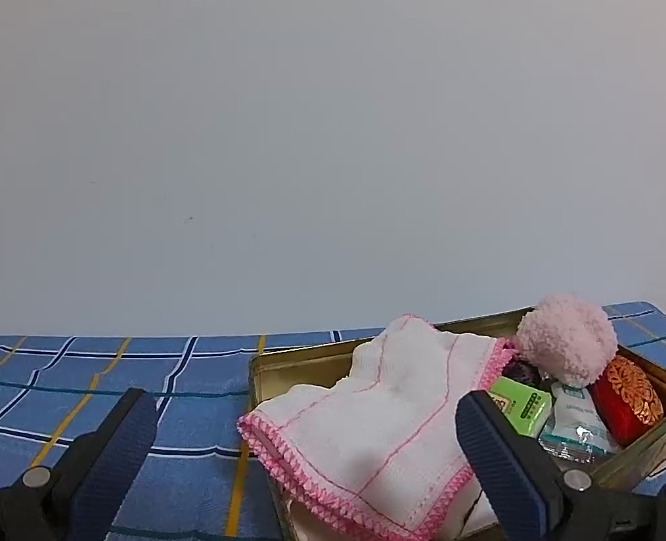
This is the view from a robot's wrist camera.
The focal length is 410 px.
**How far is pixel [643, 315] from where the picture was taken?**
I'd estimate 428 mm.

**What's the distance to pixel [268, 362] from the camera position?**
Close to 263 mm.

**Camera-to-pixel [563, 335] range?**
It's about 228 mm away.

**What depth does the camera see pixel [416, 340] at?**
Approximately 245 mm.

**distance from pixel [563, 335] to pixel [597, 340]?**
Just about 29 mm.

